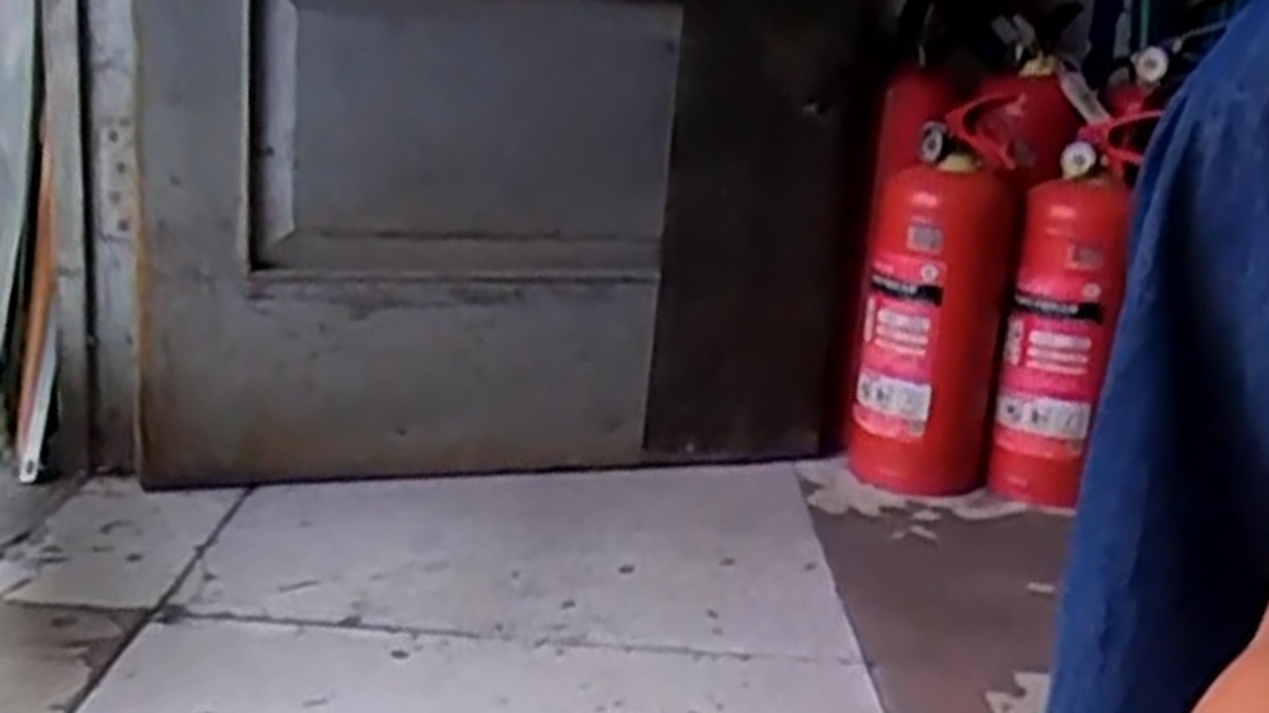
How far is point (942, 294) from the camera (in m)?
1.24
